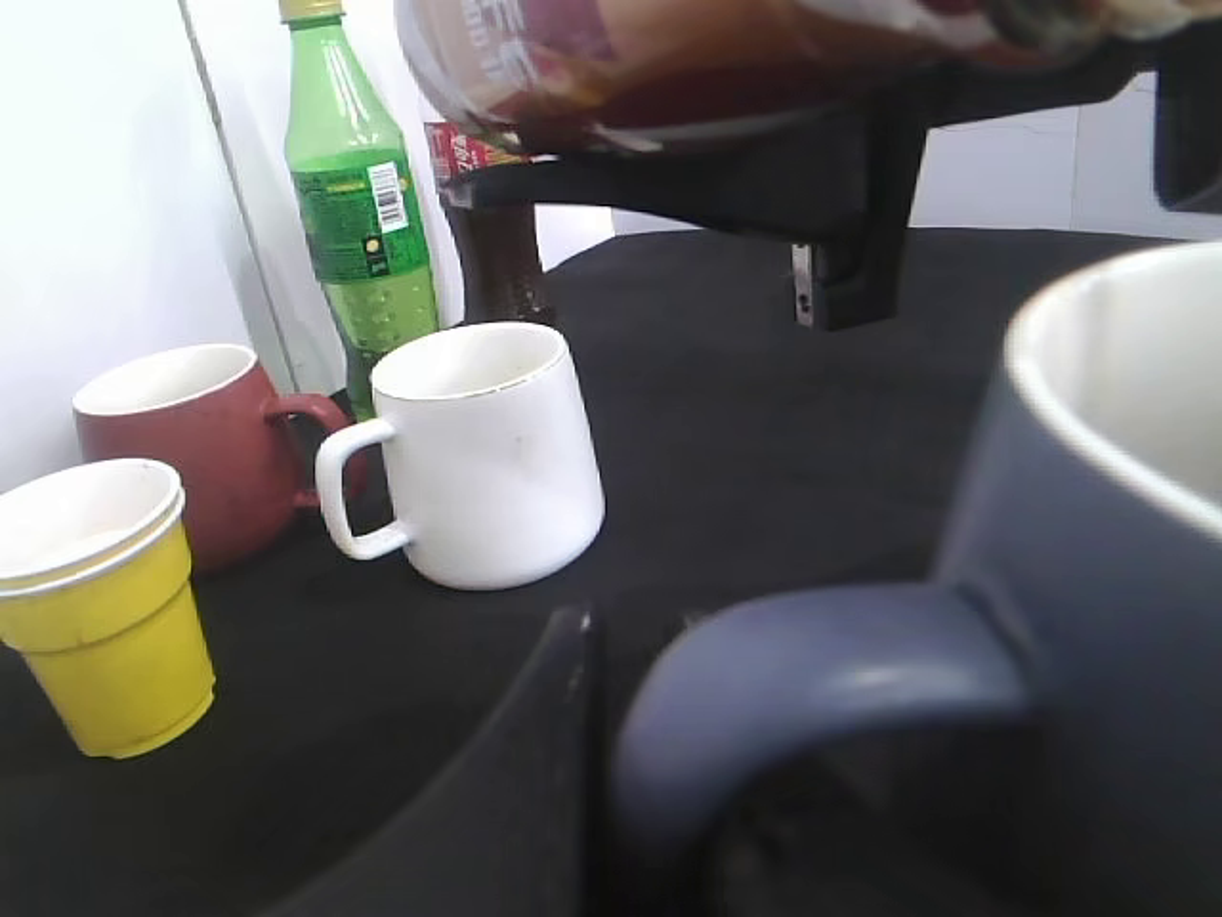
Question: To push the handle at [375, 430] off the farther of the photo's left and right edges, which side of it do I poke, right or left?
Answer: Left.

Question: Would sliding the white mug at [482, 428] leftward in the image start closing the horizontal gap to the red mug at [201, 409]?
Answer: Yes.

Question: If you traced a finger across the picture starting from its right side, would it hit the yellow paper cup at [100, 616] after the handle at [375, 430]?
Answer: Yes.

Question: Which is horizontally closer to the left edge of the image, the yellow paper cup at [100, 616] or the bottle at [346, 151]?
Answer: The yellow paper cup.

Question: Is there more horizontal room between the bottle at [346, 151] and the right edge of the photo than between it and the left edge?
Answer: Yes.

